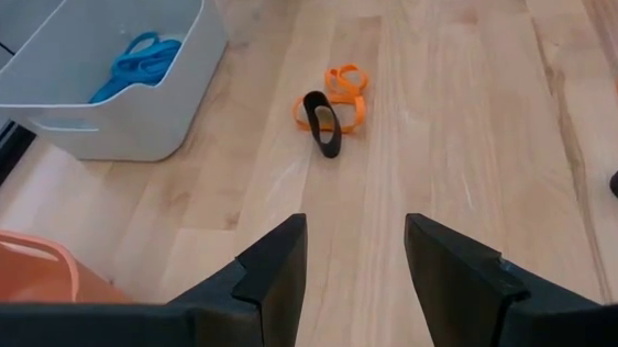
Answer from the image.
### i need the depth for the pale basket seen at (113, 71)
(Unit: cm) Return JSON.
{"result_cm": 37.7}

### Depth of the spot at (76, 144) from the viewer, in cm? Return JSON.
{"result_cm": 31.3}

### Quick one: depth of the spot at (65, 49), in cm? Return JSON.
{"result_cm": 35.0}

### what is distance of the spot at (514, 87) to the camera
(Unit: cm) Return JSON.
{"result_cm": 28.4}

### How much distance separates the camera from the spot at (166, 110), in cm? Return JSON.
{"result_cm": 29.9}

